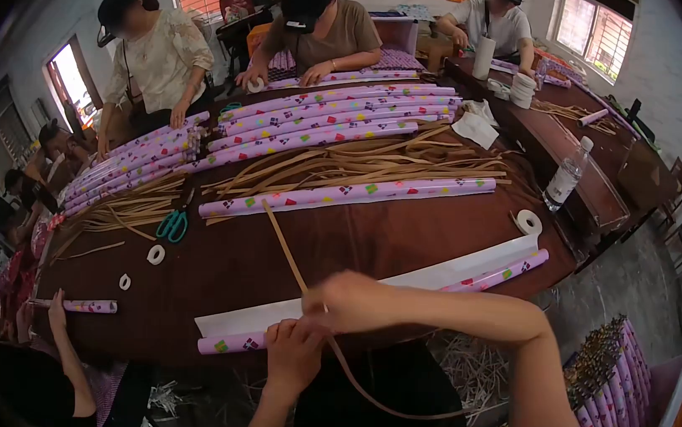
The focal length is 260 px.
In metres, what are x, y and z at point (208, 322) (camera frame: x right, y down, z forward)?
(-0.227, 0.180, 0.364)

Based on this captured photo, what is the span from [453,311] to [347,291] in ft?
0.408

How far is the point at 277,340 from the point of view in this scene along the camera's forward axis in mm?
344

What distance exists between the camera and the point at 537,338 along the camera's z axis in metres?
0.214

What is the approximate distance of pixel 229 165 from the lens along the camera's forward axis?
636 millimetres

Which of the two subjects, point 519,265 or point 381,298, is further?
point 519,265

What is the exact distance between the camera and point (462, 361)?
93.0 cm

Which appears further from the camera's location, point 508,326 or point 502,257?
point 502,257

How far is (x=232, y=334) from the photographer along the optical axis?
14.27 inches

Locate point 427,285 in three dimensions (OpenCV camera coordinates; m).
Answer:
(0.145, 0.119, 0.400)

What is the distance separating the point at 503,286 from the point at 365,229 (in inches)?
11.57

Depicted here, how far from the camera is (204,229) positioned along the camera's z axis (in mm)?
528

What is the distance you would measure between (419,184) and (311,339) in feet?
1.261

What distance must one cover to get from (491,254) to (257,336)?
45.1 cm

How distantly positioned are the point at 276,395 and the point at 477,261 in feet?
1.371

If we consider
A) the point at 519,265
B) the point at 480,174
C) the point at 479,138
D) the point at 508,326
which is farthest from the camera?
the point at 479,138

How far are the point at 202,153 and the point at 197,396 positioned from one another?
970mm

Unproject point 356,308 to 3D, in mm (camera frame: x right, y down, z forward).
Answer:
(17, 104, 268)

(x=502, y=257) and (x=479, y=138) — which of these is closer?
(x=502, y=257)

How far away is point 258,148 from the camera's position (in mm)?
645

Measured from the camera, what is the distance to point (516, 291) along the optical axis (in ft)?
1.291

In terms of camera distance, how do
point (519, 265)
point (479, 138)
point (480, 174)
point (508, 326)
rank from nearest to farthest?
point (508, 326), point (519, 265), point (480, 174), point (479, 138)

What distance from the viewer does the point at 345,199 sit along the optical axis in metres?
0.539
